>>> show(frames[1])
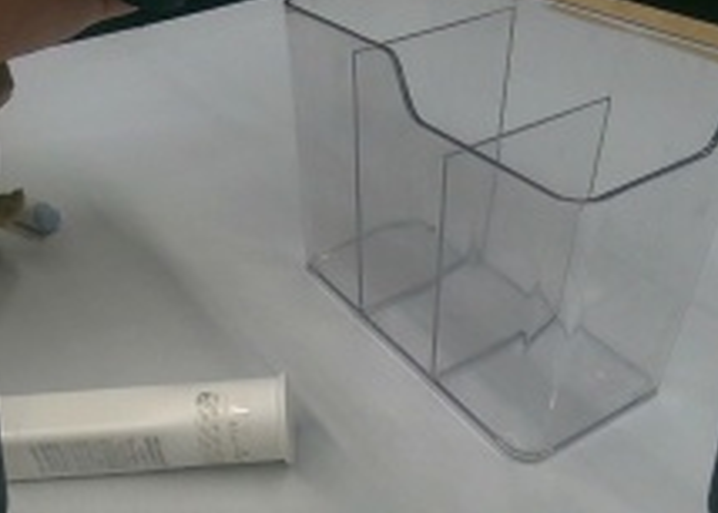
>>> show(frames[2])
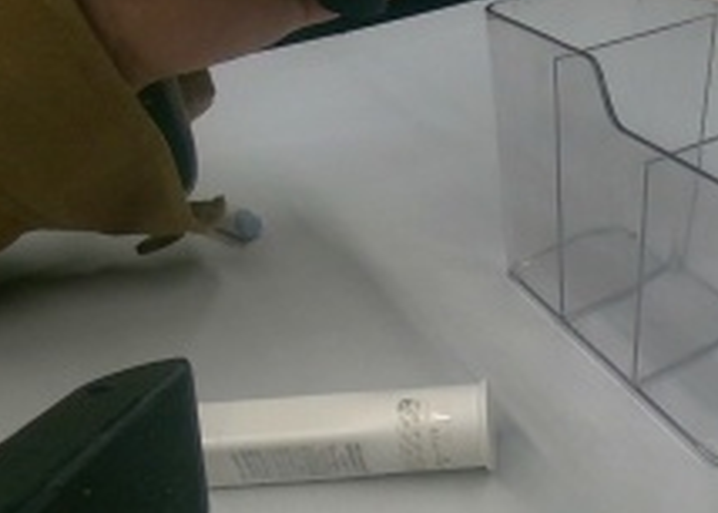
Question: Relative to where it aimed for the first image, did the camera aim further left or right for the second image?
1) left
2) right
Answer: 1

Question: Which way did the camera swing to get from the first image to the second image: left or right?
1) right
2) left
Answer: 2

